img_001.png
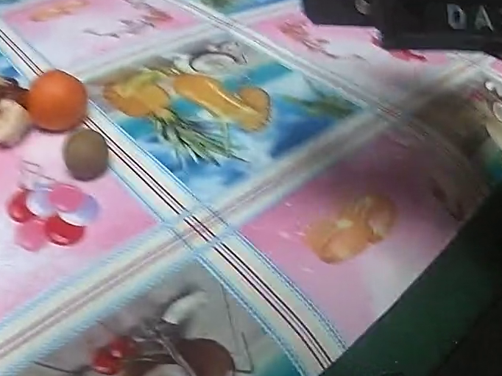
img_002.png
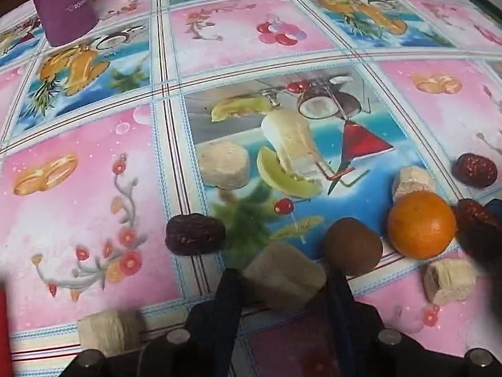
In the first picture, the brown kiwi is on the left.
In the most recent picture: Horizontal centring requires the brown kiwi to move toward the left.
